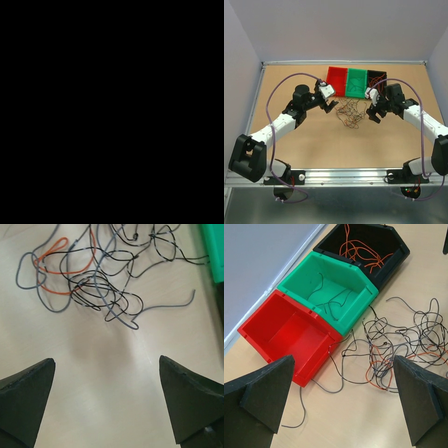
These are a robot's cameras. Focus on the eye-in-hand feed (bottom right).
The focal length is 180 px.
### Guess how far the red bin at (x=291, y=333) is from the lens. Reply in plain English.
The red bin at (x=291, y=333) sits about 0.424 metres away.

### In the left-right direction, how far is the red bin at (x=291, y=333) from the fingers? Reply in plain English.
Roughly 0.132 metres left for the red bin at (x=291, y=333).

